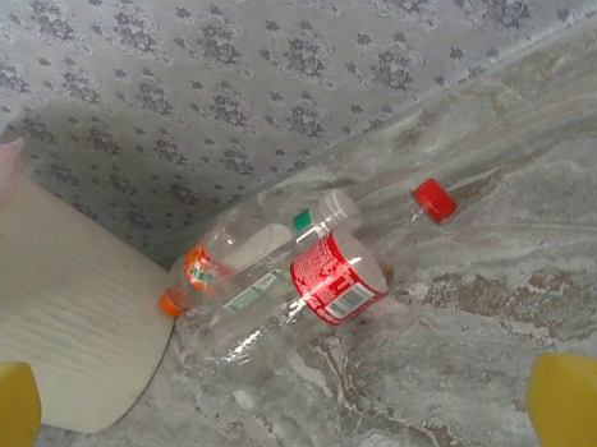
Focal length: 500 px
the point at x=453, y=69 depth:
0.474 metres.
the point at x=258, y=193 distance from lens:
0.614 metres.
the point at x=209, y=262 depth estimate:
0.509 metres.
